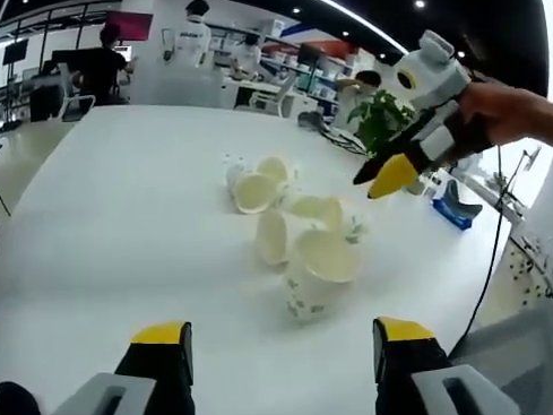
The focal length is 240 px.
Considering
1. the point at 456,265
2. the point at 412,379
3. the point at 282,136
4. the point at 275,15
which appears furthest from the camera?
the point at 275,15

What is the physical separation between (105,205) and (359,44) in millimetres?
6791

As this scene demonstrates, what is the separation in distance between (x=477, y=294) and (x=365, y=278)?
1.061ft

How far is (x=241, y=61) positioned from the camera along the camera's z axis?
3.637m

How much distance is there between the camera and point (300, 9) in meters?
4.002

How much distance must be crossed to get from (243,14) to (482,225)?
552.7 cm

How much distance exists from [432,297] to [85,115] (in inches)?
47.41

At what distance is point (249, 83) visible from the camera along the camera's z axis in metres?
2.844

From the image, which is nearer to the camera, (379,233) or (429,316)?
(429,316)

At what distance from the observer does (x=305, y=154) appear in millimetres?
788

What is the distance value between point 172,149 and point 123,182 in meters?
0.198

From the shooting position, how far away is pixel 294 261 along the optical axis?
8.88 inches

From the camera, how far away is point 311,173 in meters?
0.651

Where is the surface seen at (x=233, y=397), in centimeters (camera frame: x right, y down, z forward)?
(-4.0, 17.3, 16.5)

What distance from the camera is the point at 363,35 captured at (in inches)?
177.68

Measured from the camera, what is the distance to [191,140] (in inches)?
25.28

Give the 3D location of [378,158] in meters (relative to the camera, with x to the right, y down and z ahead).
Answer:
(0.126, -0.061, 0.275)

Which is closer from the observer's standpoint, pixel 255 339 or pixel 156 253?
pixel 255 339

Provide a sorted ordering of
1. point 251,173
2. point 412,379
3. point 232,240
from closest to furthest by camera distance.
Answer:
point 412,379 → point 232,240 → point 251,173

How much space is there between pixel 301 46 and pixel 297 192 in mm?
4247

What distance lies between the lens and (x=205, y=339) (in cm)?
21.0

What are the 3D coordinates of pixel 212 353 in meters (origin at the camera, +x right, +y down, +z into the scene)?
(-0.065, 0.144, 0.199)

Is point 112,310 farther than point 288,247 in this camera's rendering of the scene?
No
